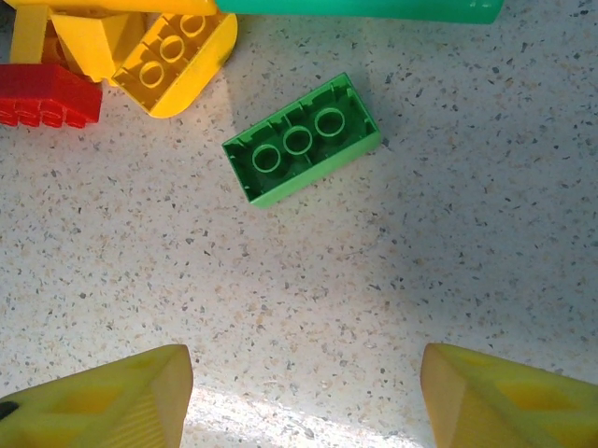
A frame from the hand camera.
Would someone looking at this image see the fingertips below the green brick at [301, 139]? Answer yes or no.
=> yes
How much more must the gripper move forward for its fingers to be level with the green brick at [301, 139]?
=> approximately 0.099 m
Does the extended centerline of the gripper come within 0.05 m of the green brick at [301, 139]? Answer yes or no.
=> yes
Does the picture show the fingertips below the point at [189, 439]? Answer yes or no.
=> no
